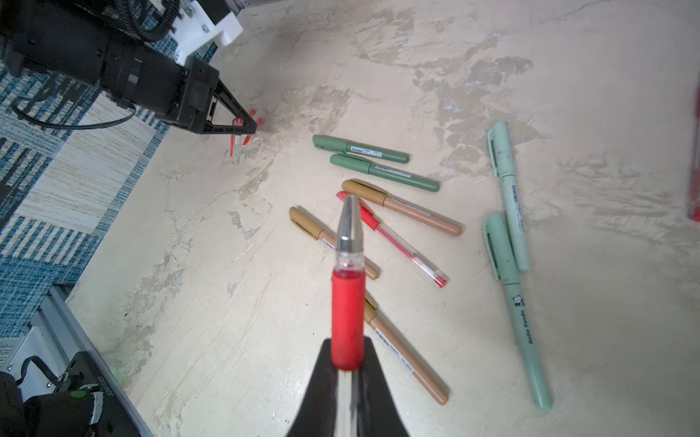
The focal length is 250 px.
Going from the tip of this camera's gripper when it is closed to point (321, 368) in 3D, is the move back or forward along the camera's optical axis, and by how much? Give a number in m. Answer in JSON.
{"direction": "back", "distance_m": 0.018}

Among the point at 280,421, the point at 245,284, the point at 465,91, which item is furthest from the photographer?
the point at 245,284

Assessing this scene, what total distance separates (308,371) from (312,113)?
318 millimetres

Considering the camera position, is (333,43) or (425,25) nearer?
(425,25)

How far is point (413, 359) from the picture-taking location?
212 mm

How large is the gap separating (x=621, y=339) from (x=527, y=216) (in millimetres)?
98

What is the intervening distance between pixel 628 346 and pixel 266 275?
324 millimetres

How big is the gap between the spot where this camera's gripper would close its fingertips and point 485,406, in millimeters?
166

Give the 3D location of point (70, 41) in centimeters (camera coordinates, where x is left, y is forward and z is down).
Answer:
(22.1, 19.8, -13.1)

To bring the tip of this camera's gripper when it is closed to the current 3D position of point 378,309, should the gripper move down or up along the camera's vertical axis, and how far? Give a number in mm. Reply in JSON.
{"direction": "down", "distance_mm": 36}

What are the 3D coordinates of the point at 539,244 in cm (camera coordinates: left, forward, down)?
(-16.4, 20.9, 2.3)

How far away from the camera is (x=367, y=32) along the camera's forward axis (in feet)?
1.279

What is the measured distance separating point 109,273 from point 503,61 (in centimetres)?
67.2

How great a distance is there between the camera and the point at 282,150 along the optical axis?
372mm

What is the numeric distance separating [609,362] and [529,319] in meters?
0.048

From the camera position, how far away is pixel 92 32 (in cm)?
20.7

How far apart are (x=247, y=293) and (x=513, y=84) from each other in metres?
0.380

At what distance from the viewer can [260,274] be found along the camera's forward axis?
0.311m

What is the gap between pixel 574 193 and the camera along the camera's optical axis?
0.211 meters

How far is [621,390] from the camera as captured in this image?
0.537 ft

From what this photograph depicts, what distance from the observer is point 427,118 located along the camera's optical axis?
293 millimetres

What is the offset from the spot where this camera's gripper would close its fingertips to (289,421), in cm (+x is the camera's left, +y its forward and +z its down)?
(5.3, 14.3, 13.6)

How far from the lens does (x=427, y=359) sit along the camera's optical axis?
212mm

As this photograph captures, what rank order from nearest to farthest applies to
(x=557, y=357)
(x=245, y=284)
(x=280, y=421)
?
(x=557, y=357) < (x=280, y=421) < (x=245, y=284)

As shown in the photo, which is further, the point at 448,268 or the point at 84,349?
the point at 84,349

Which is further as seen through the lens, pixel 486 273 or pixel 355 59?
pixel 355 59

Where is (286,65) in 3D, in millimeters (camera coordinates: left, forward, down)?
(108, 446, -254)
